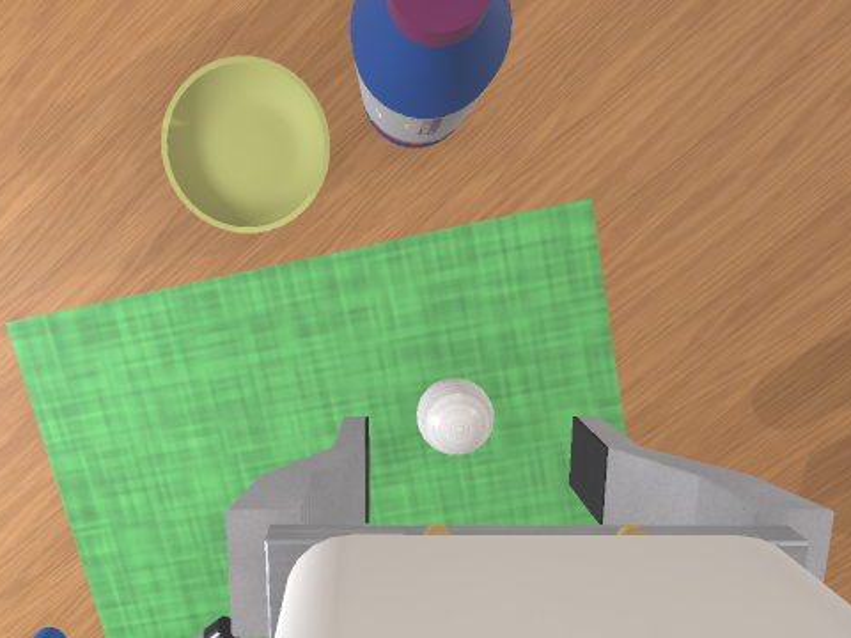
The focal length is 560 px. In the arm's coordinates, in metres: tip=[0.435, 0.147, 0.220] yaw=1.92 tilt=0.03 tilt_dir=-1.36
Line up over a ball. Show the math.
Ball: at (454, 417)
Going straight down, the gripper lands at: (431, 342)
Error right in the picture: about 0.009 m
Error up in the picture: about -0.029 m
Picture right, in the arm's axes = (cos(yaw), sin(yaw)) = (cos(1.92), sin(1.92)) = (-0.342, 0.940)
Picture up, in the arm's axes = (-sin(yaw), cos(yaw)) = (-0.940, -0.342)
Move = error right * picture right + error up * picture up = 0.009 * (-0.342, 0.940) + (-0.029) * (-0.940, -0.342) = (0.024, 0.018) m
Target = tip + move = (0.435, 0.147) + (0.024, 0.018) = (0.459, 0.165) m
Distance to move = sqrt(0.024^2 + 0.018^2) = 0.030 m
Lined up to begin with (within 0.02 m)? 0.030 >= 0.02, so no
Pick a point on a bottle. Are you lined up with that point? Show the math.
Bottle: at (426, 62)
Going straight down, the gripper lands at: (431, 342)
Error right in the picture: about -0.011 m
Error up in the picture: about 0.115 m
Picture right, in the arm's axes = (cos(yaw), sin(yaw)) = (cos(1.92), sin(1.92)) = (-0.342, 0.940)
Picture up, in the arm's axes = (-sin(yaw), cos(yaw)) = (-0.940, -0.342)
Move = error right * picture right + error up * picture up = -0.011 * (-0.342, 0.940) + 0.115 * (-0.940, -0.342) = (-0.104, -0.050) m
Target = tip + move = (0.435, 0.147) + (-0.104, -0.050) = (0.331, 0.097) m
Distance to move = sqrt((-0.104)^2 + (-0.050)^2) = 0.115 m
Lined up (within 0.02 m)? 0.115 >= 0.02, so no
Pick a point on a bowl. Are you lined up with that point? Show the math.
Bowl: at (245, 144)
Going straight down, the gripper lands at: (431, 342)
Error right in the picture: about -0.097 m
Error up in the picture: about 0.107 m
Picture right, in the arm's axes = (cos(yaw), sin(yaw)) = (cos(1.92), sin(1.92)) = (-0.342, 0.940)
Picture up, in the arm's axes = (-sin(yaw), cos(yaw)) = (-0.940, -0.342)
Move = error right * picture right + error up * picture up = -0.097 * (-0.342, 0.940) + 0.107 * (-0.940, -0.342) = (-0.067, -0.128) m
Target = tip + move = (0.435, 0.147) + (-0.067, -0.128) = (0.368, 0.019) m
Distance to move = sqrt((-0.067)^2 + (-0.128)^2) = 0.144 m
Lined up (within 0.02 m)? 0.144 >= 0.02, so no
